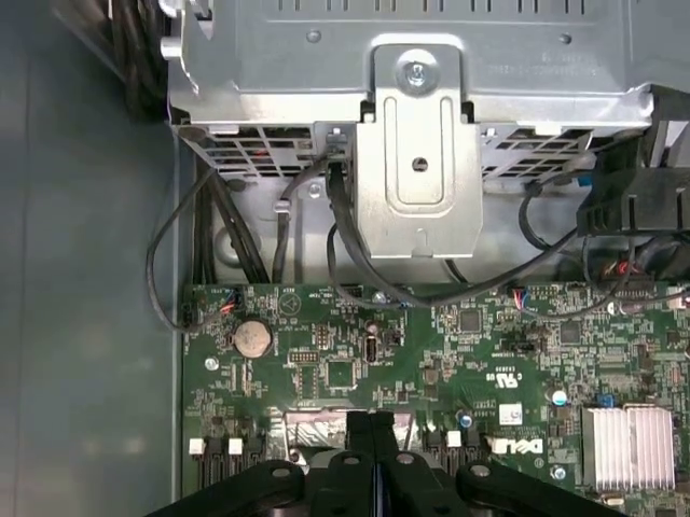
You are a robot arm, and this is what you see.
Question: Checking: how far is the spot at pixel column 147, row 190 from the metal drive cage at column 421, row 162?
A) 12.8 cm
B) 6.0 cm
C) 8.7 cm
Answer: A)

Question: Checking: how far is the spot at pixel column 19, row 456 from the spot at pixel column 416, row 409?
A) 34.9 cm
B) 18.2 cm
C) 9.5 cm
D) 66.9 cm
Answer: B)

Question: Checking: how far is the spot at pixel column 620, row 488 from the spot at pixel column 248, row 410?
A) 41.2 cm
B) 21.0 cm
Answer: B)

Question: Checking: how far is the spot at pixel column 314, row 390 from the spot at pixel column 386, row 319?
A) 10.9 cm
B) 5.7 cm
C) 20.9 cm
D) 40.0 cm
Answer: B)

Question: Which is more close to camera, the metal drive cage at column 421, row 162 or the spot at pixel column 147, row 190?
A) the metal drive cage at column 421, row 162
B) the spot at pixel column 147, row 190
Answer: A)

